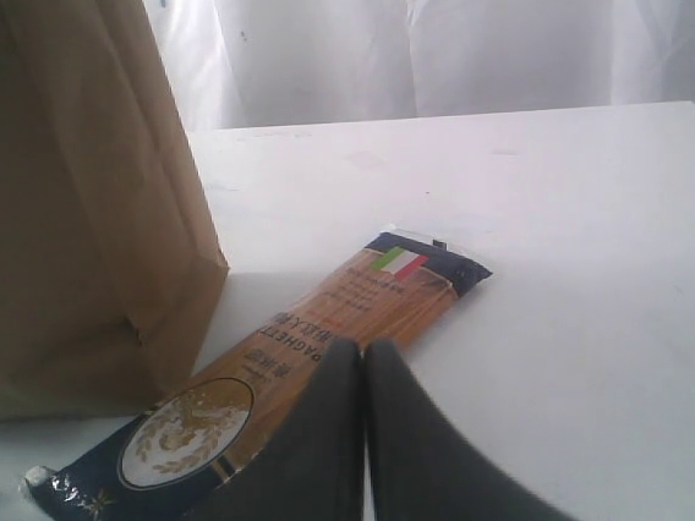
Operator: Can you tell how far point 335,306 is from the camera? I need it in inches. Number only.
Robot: 16.1
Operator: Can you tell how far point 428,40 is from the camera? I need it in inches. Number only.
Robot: 29.4
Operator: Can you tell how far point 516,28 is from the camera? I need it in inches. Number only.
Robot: 28.4
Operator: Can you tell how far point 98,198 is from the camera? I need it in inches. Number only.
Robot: 11.9
